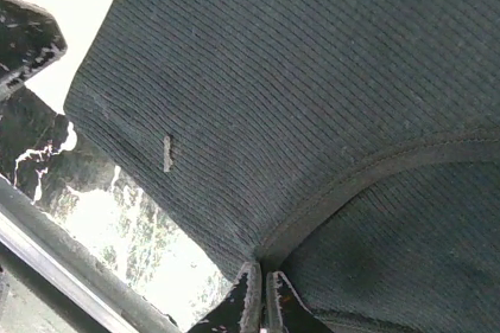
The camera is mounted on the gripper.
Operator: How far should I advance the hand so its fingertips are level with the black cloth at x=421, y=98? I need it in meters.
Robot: Around 0.014 m to go.
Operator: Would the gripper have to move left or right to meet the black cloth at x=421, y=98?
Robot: I'd say right.
